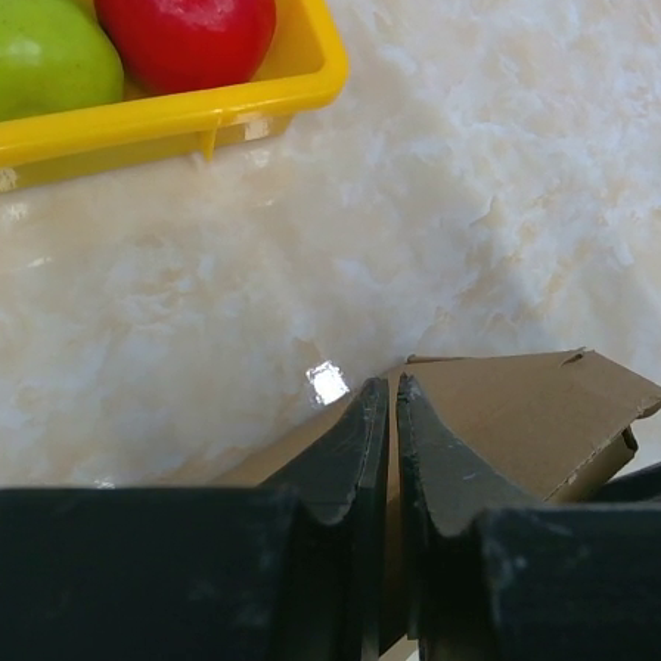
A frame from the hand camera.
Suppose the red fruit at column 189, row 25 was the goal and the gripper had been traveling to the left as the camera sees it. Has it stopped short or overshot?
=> stopped short
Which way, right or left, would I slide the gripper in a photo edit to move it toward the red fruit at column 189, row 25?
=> left
